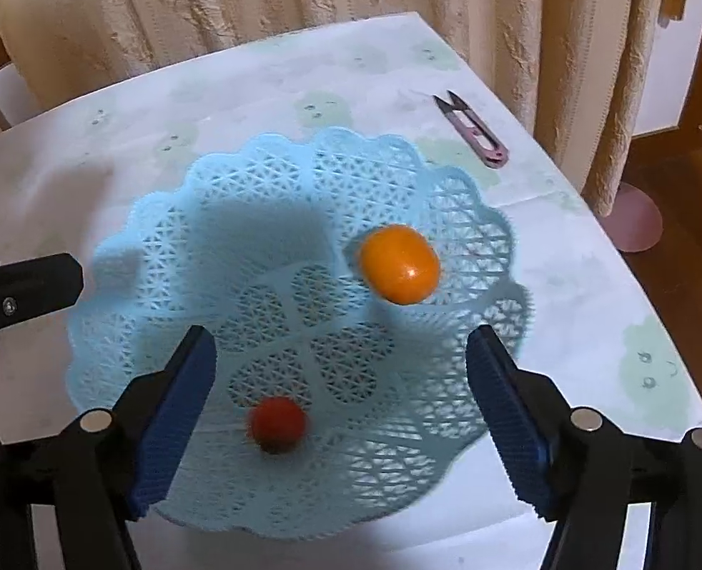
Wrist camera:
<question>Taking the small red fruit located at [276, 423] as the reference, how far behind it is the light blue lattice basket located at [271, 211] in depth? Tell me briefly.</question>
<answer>About 0.076 m further away.</answer>
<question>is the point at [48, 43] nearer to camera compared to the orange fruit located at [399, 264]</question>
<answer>Nope.</answer>
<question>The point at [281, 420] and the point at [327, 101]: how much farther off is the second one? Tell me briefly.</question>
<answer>My estimate is 0.172 m.</answer>
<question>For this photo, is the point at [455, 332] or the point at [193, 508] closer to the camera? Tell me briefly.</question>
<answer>Should be the point at [193, 508].</answer>
